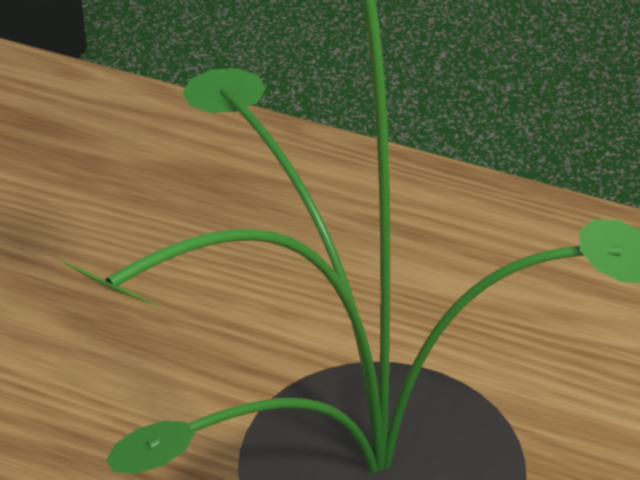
Query: Compute the norm of the vector from the spot at pixel (98, 85) to the spot at pixel (293, 158). (Unit: cm) Roughly is fine.
Result: Around 16 centimetres.
Query: Camera-wise, the spot at pixel (358, 478) or the spot at pixel (233, 249), which is closer?
Result: The spot at pixel (358, 478).
Query: what is distance of the spot at pixel (98, 85) to the camera
(Unit: cm) Roughly is fine.
Result: Around 107 centimetres.
Query: Tell which is farther away: the spot at pixel (622, 72) or the spot at pixel (293, 158).
Result: The spot at pixel (622, 72).
Query: Guess how far the spot at pixel (627, 186) is from the lens. (Unit: cm) Roughly is fine.
Result: Around 195 centimetres.
Query: Depth to the spot at pixel (360, 29), please. (Unit: cm) Roughly is fine.
Result: Around 221 centimetres.
